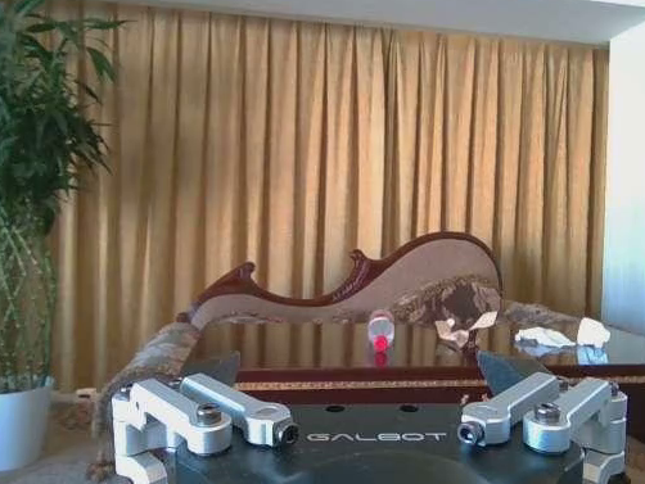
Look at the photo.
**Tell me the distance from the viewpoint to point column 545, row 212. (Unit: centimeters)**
339.4 cm

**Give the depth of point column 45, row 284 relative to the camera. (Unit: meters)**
2.345 m

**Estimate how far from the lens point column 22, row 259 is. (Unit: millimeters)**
2255 mm

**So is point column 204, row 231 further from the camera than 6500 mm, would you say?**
No

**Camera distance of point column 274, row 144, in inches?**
122.0 in

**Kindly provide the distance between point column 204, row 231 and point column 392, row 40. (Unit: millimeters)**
1682 mm

